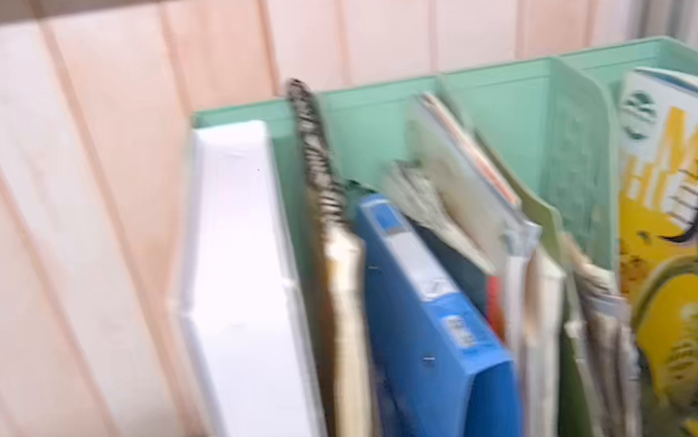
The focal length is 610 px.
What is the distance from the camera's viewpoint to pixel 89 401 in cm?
52.4

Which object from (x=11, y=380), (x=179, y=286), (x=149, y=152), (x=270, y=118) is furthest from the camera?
(x=11, y=380)

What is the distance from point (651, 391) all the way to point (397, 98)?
25.7 centimetres

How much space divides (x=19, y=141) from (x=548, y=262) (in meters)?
0.363

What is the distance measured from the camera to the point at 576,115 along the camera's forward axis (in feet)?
1.322

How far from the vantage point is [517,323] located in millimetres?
263

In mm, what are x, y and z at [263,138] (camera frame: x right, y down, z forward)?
(-47, -39, 359)

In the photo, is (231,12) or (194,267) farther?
(231,12)

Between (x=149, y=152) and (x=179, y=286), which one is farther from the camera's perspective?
(x=149, y=152)

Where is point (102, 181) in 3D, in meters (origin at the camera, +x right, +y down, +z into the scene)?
(-0.174, -0.020, 0.454)

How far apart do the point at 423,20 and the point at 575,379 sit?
10.52 inches

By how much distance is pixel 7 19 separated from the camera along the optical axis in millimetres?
413

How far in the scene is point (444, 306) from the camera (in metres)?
0.274

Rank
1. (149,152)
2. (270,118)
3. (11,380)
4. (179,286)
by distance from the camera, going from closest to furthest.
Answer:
(179,286) < (270,118) < (149,152) < (11,380)

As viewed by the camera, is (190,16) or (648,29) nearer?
(190,16)

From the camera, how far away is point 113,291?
48.6 cm

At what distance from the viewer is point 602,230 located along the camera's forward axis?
0.373 m

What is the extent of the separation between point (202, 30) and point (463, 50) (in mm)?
179

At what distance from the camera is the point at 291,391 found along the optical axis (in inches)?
9.54

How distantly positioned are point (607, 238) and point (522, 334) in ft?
0.447

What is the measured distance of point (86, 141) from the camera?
0.444 metres

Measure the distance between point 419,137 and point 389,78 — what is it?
75mm

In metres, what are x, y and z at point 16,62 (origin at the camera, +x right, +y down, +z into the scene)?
(-0.209, -0.087, 0.421)
